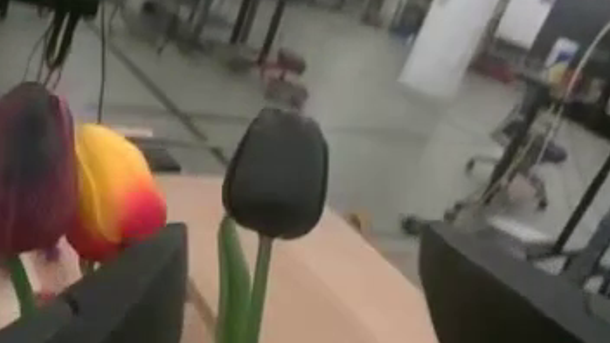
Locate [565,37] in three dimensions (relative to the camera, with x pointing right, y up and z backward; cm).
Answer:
(133.8, 69.7, -300.4)

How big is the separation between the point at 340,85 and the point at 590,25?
222.5 cm

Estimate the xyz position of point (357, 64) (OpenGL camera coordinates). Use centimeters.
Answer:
(45.8, 95.1, -504.2)

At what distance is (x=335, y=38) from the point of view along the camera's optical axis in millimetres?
4969

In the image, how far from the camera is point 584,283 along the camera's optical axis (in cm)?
292.3

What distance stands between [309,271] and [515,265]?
2.131 feet

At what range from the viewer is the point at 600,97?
281.8cm

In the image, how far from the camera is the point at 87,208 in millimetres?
153

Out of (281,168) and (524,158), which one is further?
(524,158)

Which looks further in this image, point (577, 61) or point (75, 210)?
point (577, 61)

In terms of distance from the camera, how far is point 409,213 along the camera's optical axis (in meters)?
3.333

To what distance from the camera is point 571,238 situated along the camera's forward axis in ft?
10.702

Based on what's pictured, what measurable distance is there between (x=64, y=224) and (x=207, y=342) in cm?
41.7

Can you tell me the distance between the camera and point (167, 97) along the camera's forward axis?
3548 mm

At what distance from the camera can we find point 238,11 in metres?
4.706

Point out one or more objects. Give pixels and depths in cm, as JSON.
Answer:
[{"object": "table", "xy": [363, 309], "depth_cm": 69.4}]

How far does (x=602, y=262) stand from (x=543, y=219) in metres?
0.923
